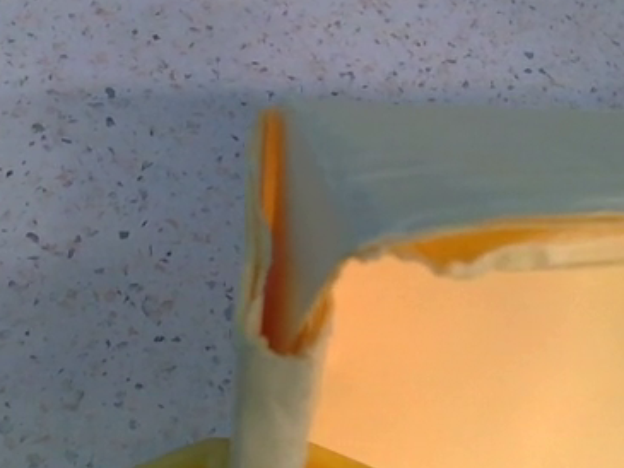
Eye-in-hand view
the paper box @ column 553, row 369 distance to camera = 4.3in
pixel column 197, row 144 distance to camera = 8.4in
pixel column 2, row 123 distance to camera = 7.7in
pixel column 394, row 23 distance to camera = 10.5in
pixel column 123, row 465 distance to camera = 6.4in
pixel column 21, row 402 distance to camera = 6.4in
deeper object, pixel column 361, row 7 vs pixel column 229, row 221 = pixel column 361, row 7
